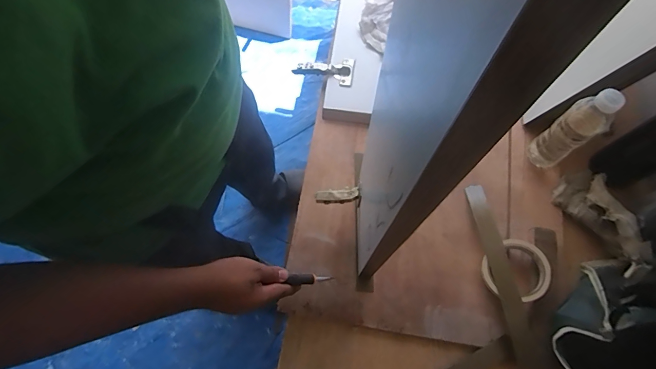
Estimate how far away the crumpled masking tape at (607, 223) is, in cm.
61.0
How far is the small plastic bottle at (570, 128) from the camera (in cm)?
58.4
